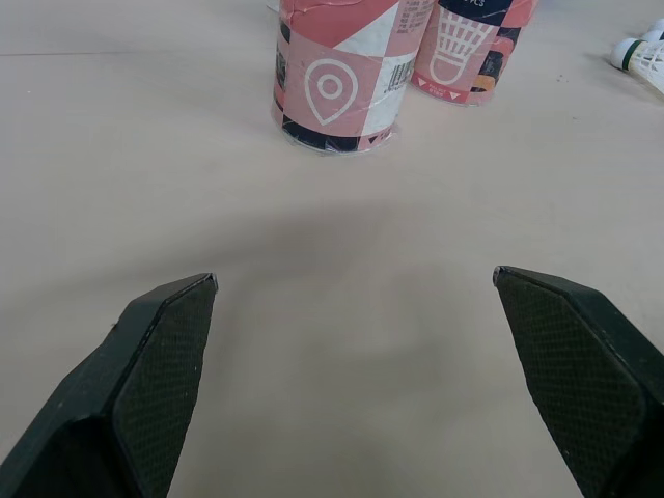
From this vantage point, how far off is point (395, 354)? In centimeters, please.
13.4 cm from the camera.
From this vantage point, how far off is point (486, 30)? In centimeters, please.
25.2 cm from the camera.
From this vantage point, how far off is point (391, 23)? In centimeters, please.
17.0 cm from the camera.
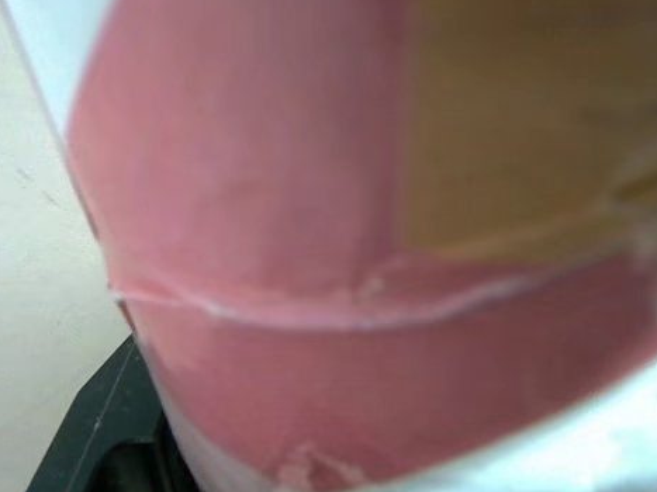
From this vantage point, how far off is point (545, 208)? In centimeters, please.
4.4 cm from the camera.
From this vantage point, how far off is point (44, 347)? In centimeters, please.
12.2 cm from the camera.
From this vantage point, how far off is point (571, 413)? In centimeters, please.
4.3 cm from the camera.
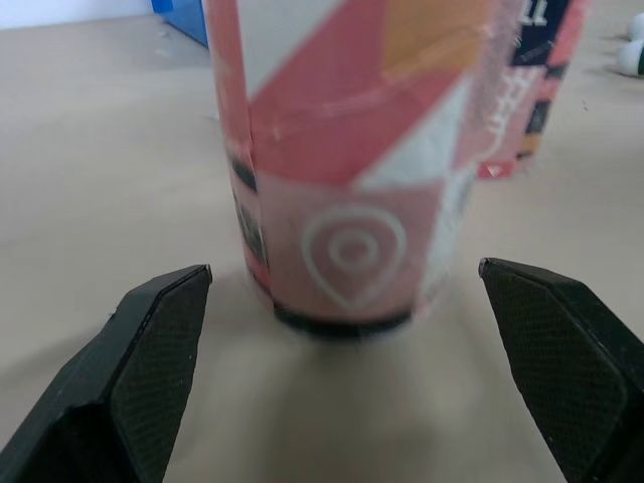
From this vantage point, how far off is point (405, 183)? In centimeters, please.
8.5 cm from the camera.
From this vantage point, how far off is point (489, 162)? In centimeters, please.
20.2 cm from the camera.
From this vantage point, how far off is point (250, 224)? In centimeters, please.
10.3 cm from the camera.
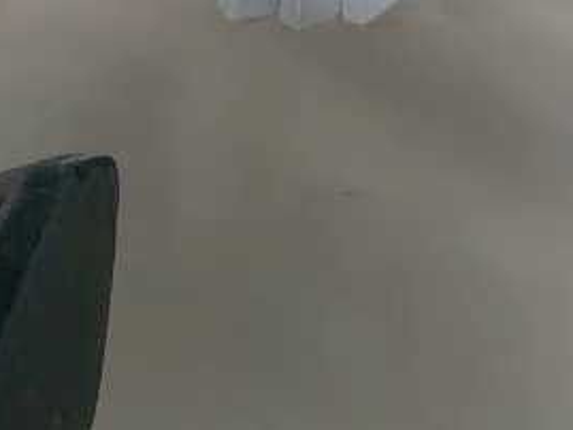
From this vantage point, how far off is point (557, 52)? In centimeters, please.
14.8 cm from the camera.
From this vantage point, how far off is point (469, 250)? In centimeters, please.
13.0 cm from the camera.
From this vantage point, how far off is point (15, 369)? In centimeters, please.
6.7 cm from the camera.
